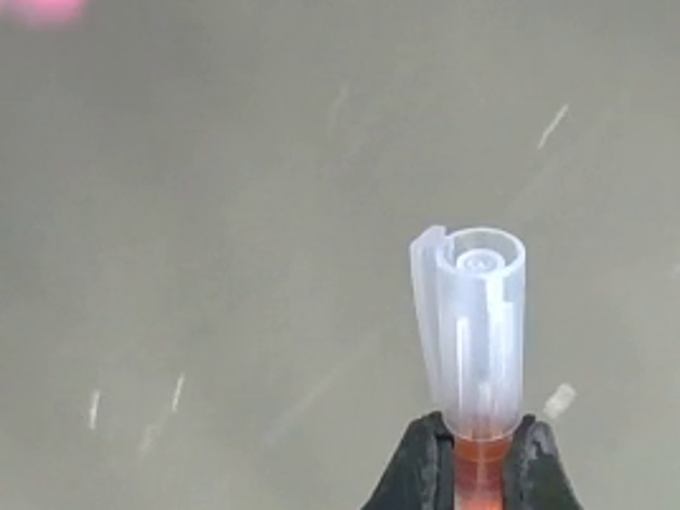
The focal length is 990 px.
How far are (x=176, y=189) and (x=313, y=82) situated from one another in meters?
0.044

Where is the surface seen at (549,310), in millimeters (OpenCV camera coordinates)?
(66, 17, 305)

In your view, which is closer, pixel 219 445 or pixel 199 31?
pixel 199 31

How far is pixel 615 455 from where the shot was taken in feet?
1.085

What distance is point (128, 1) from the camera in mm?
241

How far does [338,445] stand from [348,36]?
0.116 meters

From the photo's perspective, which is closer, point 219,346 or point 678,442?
point 219,346

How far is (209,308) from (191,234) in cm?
2.1

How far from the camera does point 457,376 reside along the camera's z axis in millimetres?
133

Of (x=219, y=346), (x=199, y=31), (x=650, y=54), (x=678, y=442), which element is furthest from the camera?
(x=678, y=442)

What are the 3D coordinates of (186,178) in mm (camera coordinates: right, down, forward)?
(-37, -19, 257)

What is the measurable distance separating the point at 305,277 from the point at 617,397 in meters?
0.121

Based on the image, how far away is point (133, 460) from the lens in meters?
0.271

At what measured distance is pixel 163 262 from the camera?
26.0 centimetres

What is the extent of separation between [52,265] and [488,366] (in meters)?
0.150

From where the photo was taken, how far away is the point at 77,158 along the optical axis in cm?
24.7

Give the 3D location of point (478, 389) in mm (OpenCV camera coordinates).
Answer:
(19, 18, 133)

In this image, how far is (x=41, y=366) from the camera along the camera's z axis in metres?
0.257

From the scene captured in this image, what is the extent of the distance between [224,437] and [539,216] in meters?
0.112

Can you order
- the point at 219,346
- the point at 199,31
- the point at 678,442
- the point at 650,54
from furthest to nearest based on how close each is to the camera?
the point at 678,442 > the point at 650,54 > the point at 219,346 > the point at 199,31

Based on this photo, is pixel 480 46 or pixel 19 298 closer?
pixel 19 298

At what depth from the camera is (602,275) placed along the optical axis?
0.309m

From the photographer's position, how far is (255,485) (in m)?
0.286
